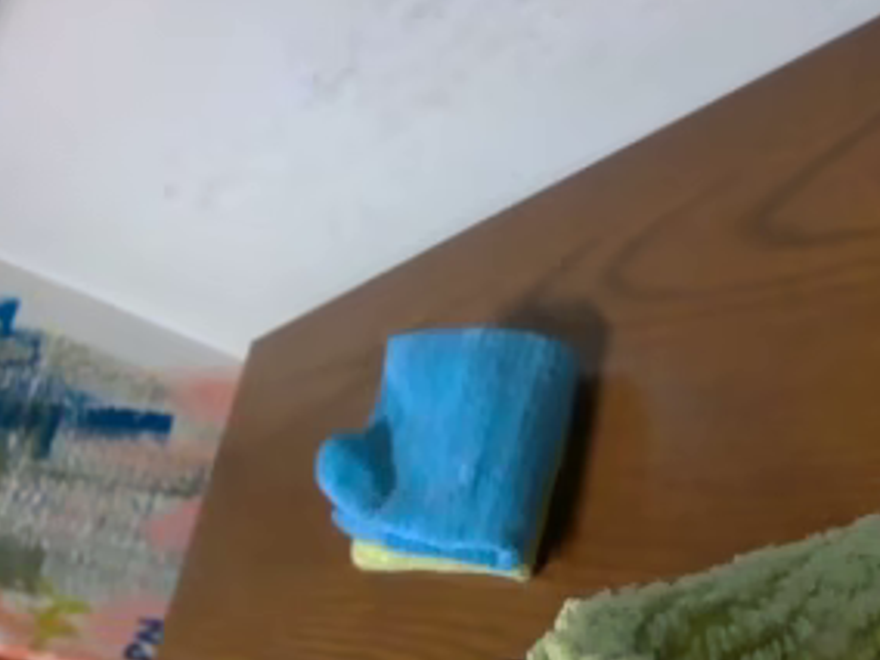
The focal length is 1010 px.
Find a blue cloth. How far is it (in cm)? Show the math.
Position in the image: (441, 475)
Opposite edges: (416, 552), (471, 329)
Size in the image = √((471 − 416)² + (552 − 329)²) = 230 px
Real size ≈ 13.3 cm
Distance from the camera = focal length × real size / size in the image = 1010 × 13.3 / 230 = 58.4 cm
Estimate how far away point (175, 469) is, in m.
1.274
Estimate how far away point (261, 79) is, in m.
0.764
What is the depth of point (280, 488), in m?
0.911
